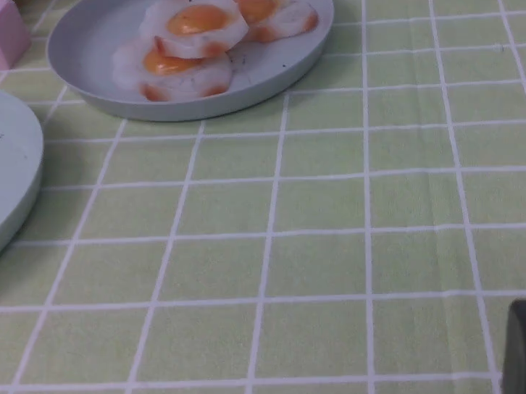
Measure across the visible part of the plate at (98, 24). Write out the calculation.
Real span ≈ 18.7 cm
Opposite edges: (52, 68), (333, 11)
Apparent span = √((333 - 52)² + (68 - 11)²) = 287 px
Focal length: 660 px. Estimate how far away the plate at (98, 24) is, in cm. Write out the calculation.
Distance = focal length × real span / apparent span = 660 × 18.7 / 287 = 43.0 cm
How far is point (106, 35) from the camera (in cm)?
46.5
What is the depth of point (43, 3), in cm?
51.6
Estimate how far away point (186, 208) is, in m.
0.338
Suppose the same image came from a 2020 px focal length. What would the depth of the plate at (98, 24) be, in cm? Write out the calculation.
Distance = focal length × real span / apparent span = 2020 × 18.7 / 287 = 131.6 cm
